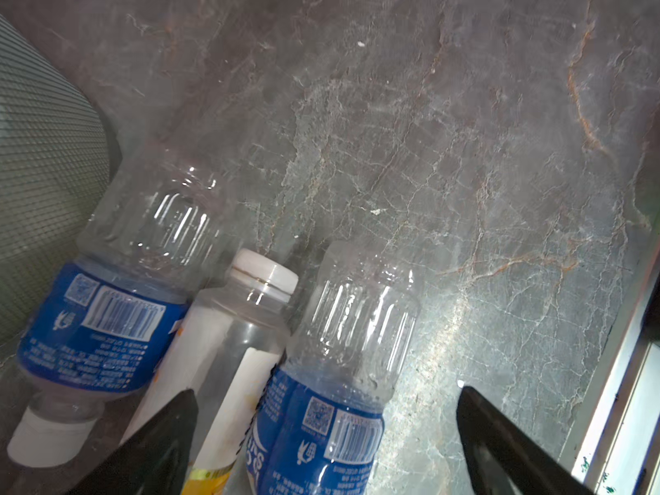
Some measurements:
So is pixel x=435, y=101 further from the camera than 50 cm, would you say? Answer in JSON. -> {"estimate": false}
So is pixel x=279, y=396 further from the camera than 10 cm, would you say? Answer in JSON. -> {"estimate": true}
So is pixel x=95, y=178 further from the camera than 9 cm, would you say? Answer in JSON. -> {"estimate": true}
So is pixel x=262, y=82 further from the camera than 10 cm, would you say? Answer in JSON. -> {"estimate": true}
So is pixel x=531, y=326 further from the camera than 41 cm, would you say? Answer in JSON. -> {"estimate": false}
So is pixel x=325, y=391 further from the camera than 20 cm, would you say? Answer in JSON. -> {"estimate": false}
